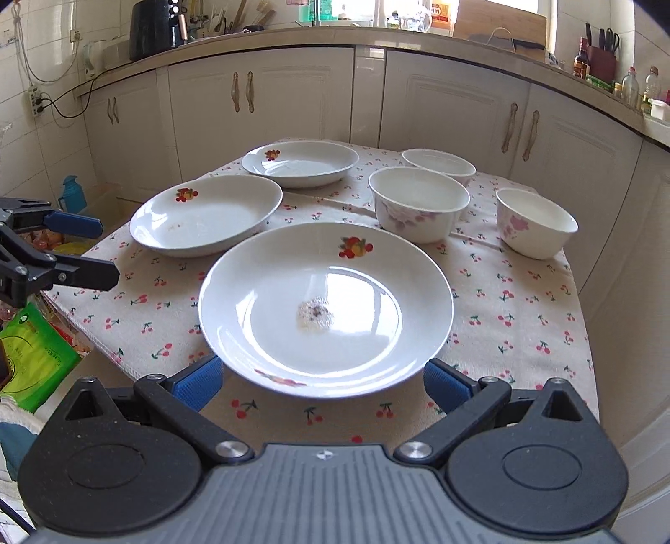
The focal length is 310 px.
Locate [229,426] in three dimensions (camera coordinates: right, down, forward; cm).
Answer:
(-5.7, 8.4, 16.9)

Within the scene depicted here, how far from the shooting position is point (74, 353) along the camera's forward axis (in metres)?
0.435

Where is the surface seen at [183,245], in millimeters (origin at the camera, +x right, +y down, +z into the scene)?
(-152, -46, 312)

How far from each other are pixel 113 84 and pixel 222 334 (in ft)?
5.241

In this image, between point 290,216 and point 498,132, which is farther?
point 498,132

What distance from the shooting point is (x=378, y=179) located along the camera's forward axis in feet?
1.113

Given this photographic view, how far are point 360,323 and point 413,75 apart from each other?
74.5cm

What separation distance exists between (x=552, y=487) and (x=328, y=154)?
1.780ft

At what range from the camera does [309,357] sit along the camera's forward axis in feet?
0.688

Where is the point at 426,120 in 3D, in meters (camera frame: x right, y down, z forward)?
(0.273, -0.448, 0.718)

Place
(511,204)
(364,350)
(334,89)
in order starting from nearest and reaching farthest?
(364,350) < (511,204) < (334,89)

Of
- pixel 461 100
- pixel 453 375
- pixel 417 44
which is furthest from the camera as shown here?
pixel 461 100

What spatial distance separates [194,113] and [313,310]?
1.108 metres

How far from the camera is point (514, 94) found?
566 millimetres

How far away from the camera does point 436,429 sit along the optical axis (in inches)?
2.51

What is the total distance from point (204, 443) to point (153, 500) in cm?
2.1

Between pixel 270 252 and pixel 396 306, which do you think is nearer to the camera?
pixel 396 306

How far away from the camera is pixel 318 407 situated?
183mm

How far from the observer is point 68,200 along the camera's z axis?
1.187 meters

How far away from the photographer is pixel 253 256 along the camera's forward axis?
0.873 ft

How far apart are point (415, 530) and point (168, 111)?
4.560 ft

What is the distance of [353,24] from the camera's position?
954 mm

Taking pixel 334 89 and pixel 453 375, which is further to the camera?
pixel 334 89
